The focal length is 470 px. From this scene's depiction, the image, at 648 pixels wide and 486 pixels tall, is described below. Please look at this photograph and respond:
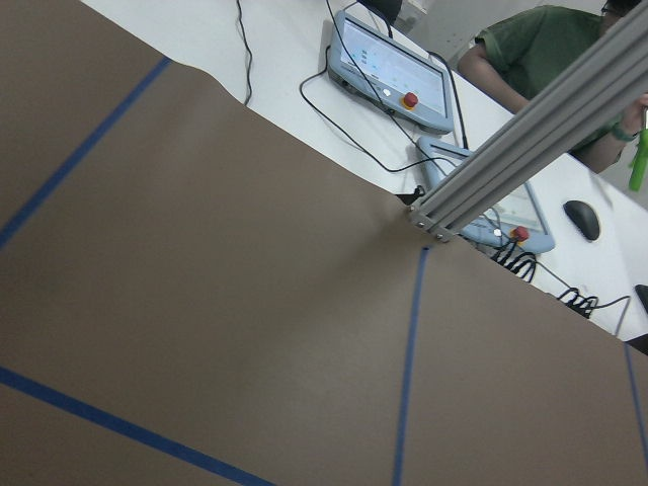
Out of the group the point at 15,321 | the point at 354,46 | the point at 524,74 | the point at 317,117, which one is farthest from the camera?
the point at 524,74

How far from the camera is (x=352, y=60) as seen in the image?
3.038 feet

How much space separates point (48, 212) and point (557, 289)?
880mm

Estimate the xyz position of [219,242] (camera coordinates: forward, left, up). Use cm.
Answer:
(48.0, 10.7, 0.3)

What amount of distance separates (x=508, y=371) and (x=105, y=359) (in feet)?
1.528

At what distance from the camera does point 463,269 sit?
650mm

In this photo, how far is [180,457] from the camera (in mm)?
365

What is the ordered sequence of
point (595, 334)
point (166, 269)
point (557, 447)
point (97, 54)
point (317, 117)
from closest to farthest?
1. point (166, 269)
2. point (97, 54)
3. point (557, 447)
4. point (595, 334)
5. point (317, 117)

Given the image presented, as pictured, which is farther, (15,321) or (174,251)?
(174,251)

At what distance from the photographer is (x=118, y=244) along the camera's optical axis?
428mm

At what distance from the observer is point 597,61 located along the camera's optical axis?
437 millimetres

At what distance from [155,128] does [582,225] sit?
3.217 feet

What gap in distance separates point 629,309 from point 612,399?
1.497ft

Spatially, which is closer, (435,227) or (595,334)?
(435,227)

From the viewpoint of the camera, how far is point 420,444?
0.476m

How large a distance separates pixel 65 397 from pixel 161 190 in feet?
0.702

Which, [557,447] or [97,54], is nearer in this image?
[97,54]

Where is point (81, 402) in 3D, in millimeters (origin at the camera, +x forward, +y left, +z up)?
(351, 182, -117)

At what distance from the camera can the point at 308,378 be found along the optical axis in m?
0.453

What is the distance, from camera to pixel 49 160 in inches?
17.11

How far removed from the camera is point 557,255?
3.270 ft

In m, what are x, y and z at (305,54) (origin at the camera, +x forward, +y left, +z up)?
(0.915, 0.037, 0.372)

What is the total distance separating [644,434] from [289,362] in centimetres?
55.3
